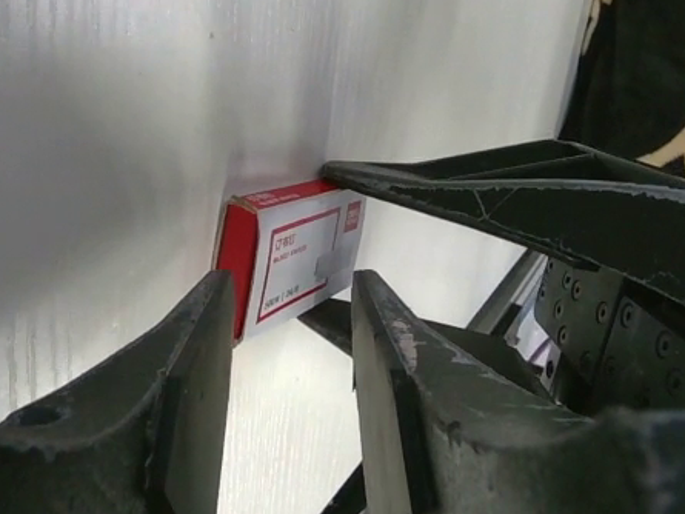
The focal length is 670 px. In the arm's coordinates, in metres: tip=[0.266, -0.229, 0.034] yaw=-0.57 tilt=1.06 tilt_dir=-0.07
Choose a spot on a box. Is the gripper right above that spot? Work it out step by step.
Box: pixel (291, 226)
Spot straight below the gripper: (190, 246)
Error right in the image ≈ 0.030 m
Error up in the image ≈ -0.006 m, ignoring height (the point only appears above the landing spot because of the viewpoint)
Image right, in the arm's axes = (cos(yaw), sin(yaw)) = (cos(-0.57), sin(-0.57)) = (0.842, -0.540)
Image up, in the arm's axes = (-sin(yaw), cos(yaw)) = (0.540, 0.842)
Move = error right * image right + error up * image up = 0.030 * (0.842, -0.540) + (-0.006) * (0.540, 0.842) = (0.022, -0.021) m
New position = tip + move = (0.266, -0.229) + (0.022, -0.021) = (0.288, -0.250) m
Length of the move = sqrt(0.022^2 + (-0.021)^2) = 0.030 m
Lined up (within 0.02 m)? 0.030 >= 0.02, so no
